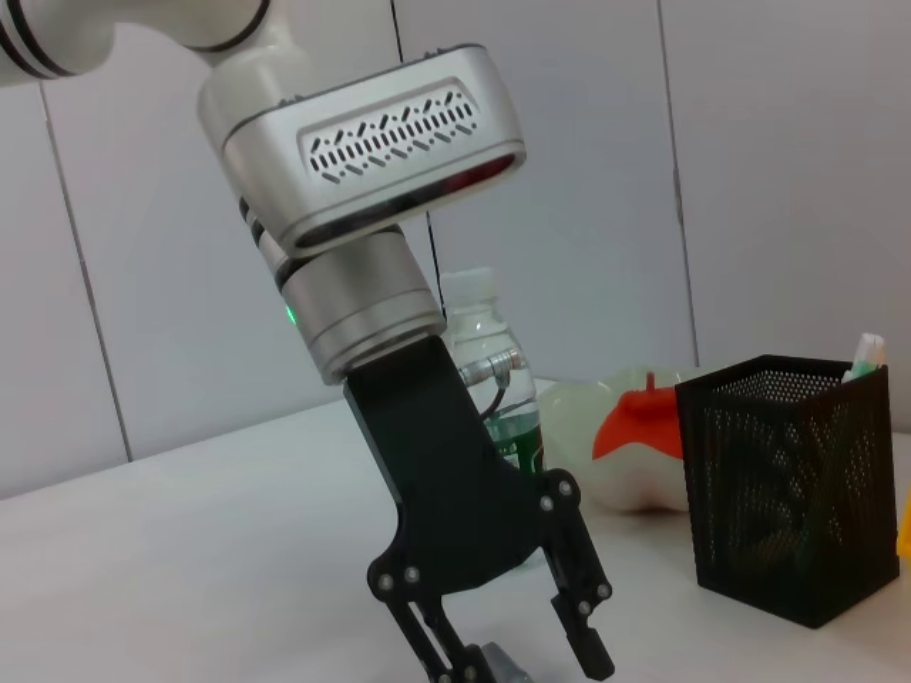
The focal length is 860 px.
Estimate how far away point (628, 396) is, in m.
0.575
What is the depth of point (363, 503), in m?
0.660
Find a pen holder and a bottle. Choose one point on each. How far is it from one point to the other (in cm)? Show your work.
Pen holder: at (786, 444), depth ≈ 38.6 cm
Bottle: at (486, 349), depth ≈ 49.1 cm
Offset across the image ≈ 13.7 cm
Depth offset = 49.1 - 38.6 = 10.5 cm
Total distance = √(offset across the image² + depth offset²) = √(13.7² + 10.5²) = 17.3 cm
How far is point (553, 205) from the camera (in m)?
0.879
